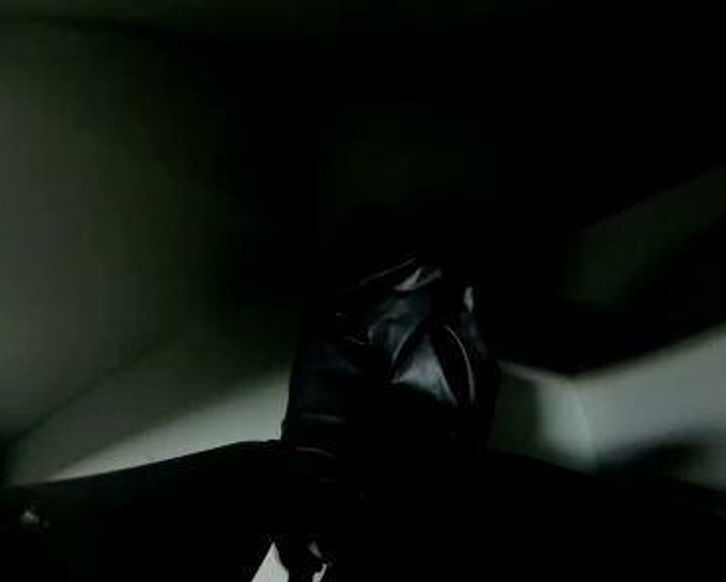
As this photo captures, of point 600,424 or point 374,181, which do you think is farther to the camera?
point 374,181

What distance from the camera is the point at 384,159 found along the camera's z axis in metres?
0.32

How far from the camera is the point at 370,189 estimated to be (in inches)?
13.09

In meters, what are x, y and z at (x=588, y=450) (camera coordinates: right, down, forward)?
(0.116, 0.081, 0.120)

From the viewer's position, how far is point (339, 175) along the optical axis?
0.34 m

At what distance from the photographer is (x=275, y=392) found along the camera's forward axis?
15.8 centimetres

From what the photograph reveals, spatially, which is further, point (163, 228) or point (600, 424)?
point (163, 228)

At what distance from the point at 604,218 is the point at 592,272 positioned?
0.04 metres

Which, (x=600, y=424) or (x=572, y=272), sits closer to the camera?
(x=600, y=424)

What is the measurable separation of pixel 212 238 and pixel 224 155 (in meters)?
0.07

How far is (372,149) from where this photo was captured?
0.32 meters

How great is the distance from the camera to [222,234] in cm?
23.7

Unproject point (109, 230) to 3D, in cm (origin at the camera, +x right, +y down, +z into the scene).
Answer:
(-15.2, -3.8, 14.8)

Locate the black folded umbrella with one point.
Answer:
[392, 377]

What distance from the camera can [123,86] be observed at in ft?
0.43

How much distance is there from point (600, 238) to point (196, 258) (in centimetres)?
29.9

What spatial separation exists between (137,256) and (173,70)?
0.422 ft

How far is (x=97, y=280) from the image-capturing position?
14.6 centimetres
